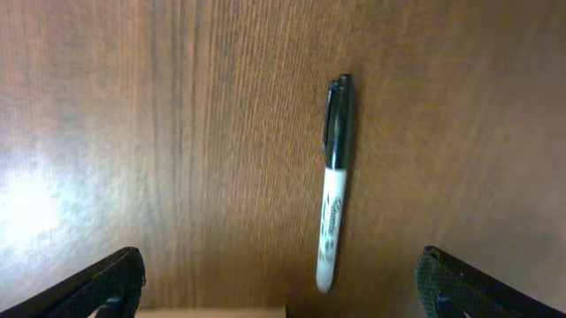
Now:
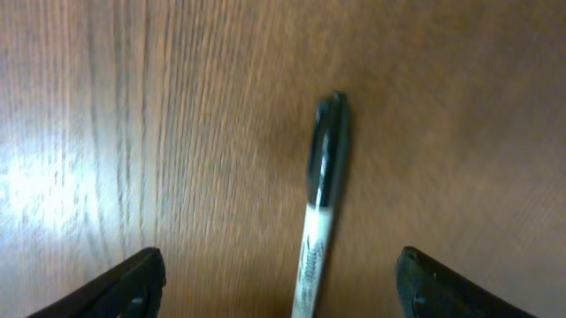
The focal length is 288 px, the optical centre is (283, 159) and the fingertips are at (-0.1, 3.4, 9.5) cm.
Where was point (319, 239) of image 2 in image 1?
[337, 196]
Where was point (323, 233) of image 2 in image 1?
[339, 190]
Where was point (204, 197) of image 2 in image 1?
[241, 168]
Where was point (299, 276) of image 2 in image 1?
[322, 229]
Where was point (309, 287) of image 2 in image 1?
[331, 238]
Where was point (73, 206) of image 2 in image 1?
[136, 182]
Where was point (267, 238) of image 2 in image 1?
[293, 200]
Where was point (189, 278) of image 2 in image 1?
[230, 239]
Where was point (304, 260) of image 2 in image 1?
[325, 215]
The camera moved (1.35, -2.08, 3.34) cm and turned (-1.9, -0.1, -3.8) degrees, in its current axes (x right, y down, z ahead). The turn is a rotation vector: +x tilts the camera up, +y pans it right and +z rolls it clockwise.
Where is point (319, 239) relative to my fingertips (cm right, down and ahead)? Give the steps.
Match in image 1: (337, 196)
Lens distortion: small
Corrected for the turn = (337, 196) rotated by (1.9, 0.1, 3.8) degrees = (335, 190)
Shift in y = 190 - 239 = -49 px
Pixels from centre = 190 - 159 = 31 px
Depth = (focal length * move down - pixels from centre * move ahead) / shift = (288 * (-2.08) - 31 * 3.34) / (-49) = (-599.04 - 103.54) / (-49) = -702.58 / (-49) = 14.3 cm
Right of the camera = (x - centre x) * depth / focal length = (319 - 283) * 14.3 / 288 = 1.8 cm
Down from the camera = (y - centre y) * depth / focal length = (239 - 159) * 14.3 / 288 = 4.0 cm
Offset = (right, down, depth) - fingertips = (1.8, 4.0, 14.3) - (-0.1, 3.4, 9.5) = (1.9, 0.6, 4.8) cm
Is that point where the fingertips would close? no
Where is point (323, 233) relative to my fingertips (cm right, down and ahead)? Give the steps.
Match in image 1: (339, 190)
Lens distortion: small
Corrected for the turn = (339, 190) rotated by (1.9, 0.1, 3.8) degrees = (337, 184)
Shift in y = 184 - 233 = -49 px
Pixels from centre = 184 - 159 = 25 px
Depth = (focal length * move down - pixels from centre * move ahead) / shift = (288 * (-2.08) - 25 * 3.34) / (-49) = (-599.04 - 83.5) / (-49) = -682.54 / (-49) = 13.9 cm
Right of the camera = (x - centre x) * depth / focal length = (323 - 283) * 13.9 / 288 = 1.9 cm
Down from the camera = (y - centre y) * depth / focal length = (233 - 159) * 13.9 / 288 = 3.6 cm
Offset = (right, down, depth) - fingertips = (1.9, 3.6, 13.9) - (-0.1, 3.4, 9.5) = (2.0, 0.2, 4.4) cm
Is that point where the fingertips would close? no
